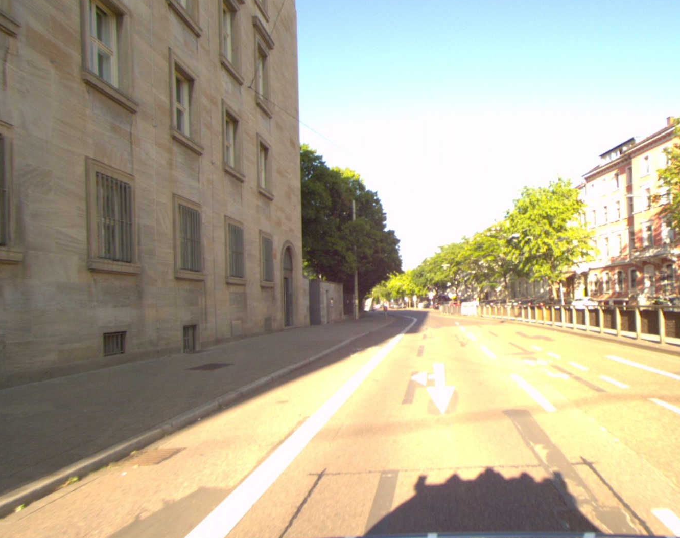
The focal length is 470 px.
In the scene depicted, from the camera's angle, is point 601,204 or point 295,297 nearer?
point 295,297

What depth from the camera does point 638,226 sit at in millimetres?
39984

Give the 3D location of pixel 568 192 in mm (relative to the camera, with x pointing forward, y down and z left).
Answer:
(47141, -8375, -25082)

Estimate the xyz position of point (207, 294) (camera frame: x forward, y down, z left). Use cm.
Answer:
(1650, 91, 409)

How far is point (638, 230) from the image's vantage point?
131 feet

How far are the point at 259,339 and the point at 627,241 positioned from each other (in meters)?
39.9

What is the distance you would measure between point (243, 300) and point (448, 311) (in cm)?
3398

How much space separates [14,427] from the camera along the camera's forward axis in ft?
23.5

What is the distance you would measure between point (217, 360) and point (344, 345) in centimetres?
544

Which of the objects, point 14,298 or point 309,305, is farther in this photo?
point 309,305

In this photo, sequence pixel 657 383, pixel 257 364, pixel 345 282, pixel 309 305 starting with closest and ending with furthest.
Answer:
1. pixel 657 383
2. pixel 257 364
3. pixel 309 305
4. pixel 345 282

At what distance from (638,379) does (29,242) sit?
1152cm

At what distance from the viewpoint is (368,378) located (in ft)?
33.3

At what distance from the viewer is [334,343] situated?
18.3m

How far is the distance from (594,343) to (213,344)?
1255cm

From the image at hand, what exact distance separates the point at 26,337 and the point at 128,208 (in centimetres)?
404

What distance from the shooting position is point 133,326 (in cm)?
1273

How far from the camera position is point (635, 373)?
26.4ft

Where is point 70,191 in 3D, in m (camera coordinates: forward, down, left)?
(11.14, -1.54, 5.34)

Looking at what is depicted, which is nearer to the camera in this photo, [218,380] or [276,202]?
[218,380]

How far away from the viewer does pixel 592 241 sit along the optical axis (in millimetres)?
44431

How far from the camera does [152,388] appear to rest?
31.8 ft

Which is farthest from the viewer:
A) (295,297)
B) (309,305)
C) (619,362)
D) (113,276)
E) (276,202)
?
(309,305)
